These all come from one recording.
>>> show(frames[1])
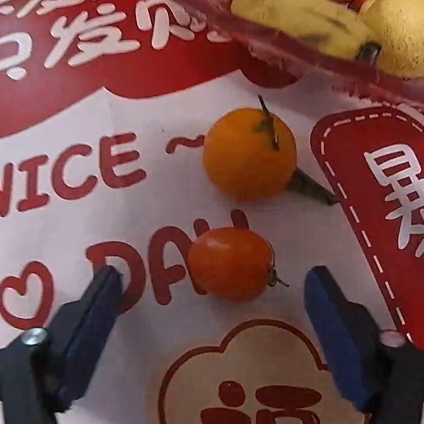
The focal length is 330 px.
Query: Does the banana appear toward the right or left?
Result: Right.
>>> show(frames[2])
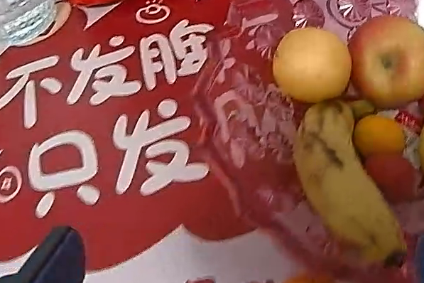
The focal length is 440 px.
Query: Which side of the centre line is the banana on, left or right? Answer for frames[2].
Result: Right.
